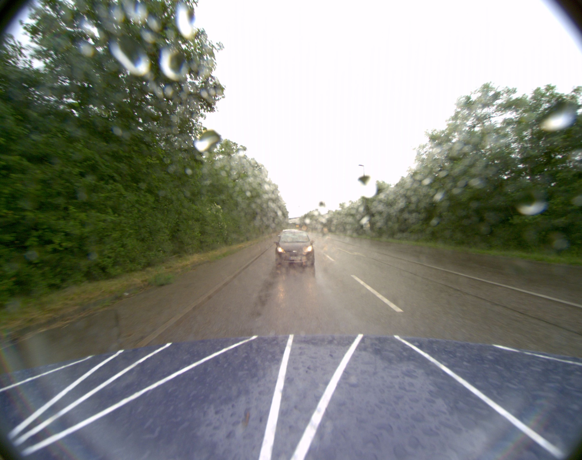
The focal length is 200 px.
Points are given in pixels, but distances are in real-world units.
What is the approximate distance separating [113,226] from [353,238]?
2573 cm

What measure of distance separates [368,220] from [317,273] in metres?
23.2

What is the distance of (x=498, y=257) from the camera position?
9.44 meters

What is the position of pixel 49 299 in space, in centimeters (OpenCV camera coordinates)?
(-518, 143, 436)

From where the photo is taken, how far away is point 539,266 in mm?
7647

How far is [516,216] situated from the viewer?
10.0 metres

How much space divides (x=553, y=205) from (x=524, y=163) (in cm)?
232

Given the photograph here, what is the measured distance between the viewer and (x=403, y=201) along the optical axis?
841 inches

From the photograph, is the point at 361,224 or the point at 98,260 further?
the point at 361,224

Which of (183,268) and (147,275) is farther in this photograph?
(183,268)

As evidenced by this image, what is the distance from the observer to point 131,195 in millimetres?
6793

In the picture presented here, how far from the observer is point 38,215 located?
4.37m

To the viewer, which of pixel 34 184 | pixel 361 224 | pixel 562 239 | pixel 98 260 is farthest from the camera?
pixel 361 224

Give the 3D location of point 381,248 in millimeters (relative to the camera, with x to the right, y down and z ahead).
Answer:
(6562, 1182, 14951)

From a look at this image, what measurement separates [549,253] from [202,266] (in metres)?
15.3

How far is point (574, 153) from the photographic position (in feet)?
26.1

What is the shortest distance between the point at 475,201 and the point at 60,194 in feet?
57.7

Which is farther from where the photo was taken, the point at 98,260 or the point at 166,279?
the point at 166,279

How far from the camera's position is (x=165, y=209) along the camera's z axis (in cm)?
848

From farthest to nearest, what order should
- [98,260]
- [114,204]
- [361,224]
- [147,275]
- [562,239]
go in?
[361,224], [562,239], [147,275], [114,204], [98,260]

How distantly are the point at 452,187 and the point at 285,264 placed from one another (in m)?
12.3

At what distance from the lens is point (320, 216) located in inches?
3074

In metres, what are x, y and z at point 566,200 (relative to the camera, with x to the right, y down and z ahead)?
(10.91, -1.26, 8.13)
